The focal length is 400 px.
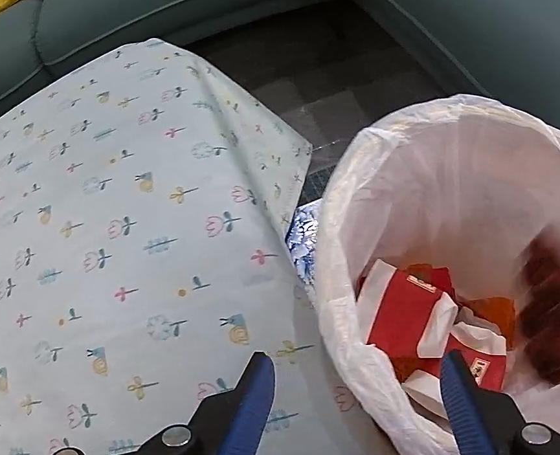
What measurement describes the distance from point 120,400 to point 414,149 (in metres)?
0.258

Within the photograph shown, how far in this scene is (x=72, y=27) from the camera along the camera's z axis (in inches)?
25.30

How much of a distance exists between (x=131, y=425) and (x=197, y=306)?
8.5cm

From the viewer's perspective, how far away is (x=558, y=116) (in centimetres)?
40.1

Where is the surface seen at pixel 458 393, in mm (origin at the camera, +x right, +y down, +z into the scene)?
(48, 46, 95)

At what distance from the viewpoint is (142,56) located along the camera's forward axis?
380mm

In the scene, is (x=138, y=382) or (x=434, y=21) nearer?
(x=138, y=382)

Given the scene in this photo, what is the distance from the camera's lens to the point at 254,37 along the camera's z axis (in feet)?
3.509

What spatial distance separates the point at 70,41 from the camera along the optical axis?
0.655 metres

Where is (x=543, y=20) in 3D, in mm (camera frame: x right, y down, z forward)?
(354, -308, 420)

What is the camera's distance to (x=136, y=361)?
22.6 cm

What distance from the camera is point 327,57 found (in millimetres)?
1001

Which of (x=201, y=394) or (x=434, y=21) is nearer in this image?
(x=201, y=394)

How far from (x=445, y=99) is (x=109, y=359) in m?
0.290

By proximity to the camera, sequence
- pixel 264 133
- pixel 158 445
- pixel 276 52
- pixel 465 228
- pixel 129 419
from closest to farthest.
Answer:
pixel 158 445, pixel 129 419, pixel 465 228, pixel 264 133, pixel 276 52

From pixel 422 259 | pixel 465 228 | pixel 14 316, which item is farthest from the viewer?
pixel 422 259

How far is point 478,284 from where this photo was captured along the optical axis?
38.7 cm

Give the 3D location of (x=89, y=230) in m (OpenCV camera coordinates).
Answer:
(-0.146, 0.000, 0.278)

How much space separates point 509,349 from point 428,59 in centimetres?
52.3

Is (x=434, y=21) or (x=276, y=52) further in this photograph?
(x=276, y=52)

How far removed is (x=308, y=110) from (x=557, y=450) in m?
0.911

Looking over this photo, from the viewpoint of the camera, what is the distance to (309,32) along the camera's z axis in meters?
1.060

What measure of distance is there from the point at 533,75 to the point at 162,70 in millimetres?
449
